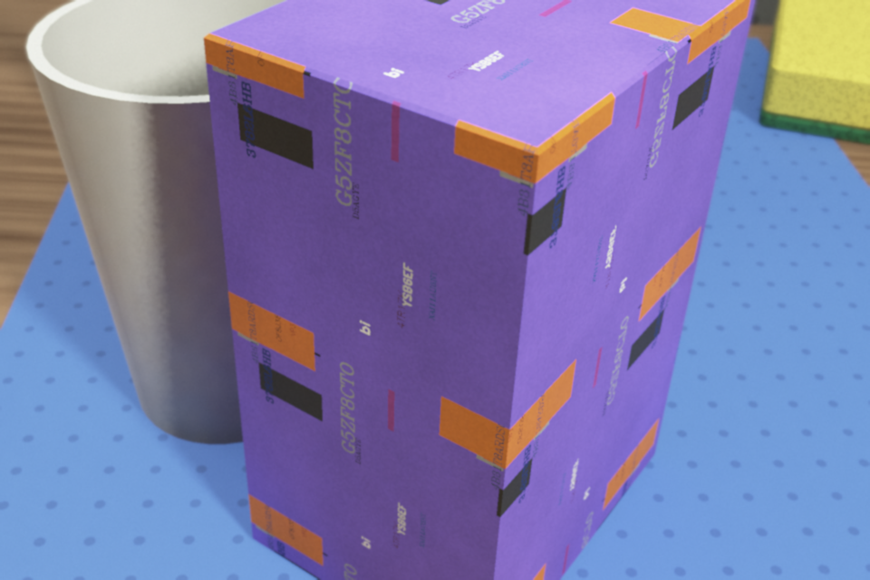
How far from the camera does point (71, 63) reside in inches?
9.99

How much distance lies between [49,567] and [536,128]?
16.8cm

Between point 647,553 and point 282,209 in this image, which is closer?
point 282,209

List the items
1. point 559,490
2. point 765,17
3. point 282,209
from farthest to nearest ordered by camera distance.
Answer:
point 765,17
point 559,490
point 282,209

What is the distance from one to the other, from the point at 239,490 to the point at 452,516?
3.37 inches

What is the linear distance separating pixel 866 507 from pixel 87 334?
22.8 centimetres

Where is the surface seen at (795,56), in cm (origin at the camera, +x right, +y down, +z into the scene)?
(15.0, -9.7, 44.0)

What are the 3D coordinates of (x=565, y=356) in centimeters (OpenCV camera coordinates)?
(2.4, 1.2, 19.5)

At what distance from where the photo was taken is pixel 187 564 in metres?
0.253

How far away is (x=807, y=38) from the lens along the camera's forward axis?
0.456 meters

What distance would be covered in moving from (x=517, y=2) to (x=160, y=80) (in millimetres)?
118

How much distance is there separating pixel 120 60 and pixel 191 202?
6.1 cm

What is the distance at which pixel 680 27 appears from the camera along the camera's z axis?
0.629 ft

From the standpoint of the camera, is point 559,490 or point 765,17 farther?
point 765,17

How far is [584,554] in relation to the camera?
0.851 feet

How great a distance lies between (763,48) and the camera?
1.706 feet

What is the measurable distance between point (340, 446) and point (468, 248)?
0.218 ft

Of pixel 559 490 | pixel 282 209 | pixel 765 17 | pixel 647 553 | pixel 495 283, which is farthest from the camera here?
pixel 765 17

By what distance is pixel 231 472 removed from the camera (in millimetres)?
277

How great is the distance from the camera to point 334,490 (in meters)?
0.227

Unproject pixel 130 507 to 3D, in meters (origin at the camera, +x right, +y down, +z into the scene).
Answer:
(-0.077, 0.055, 0.266)

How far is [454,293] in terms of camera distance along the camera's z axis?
0.176 metres
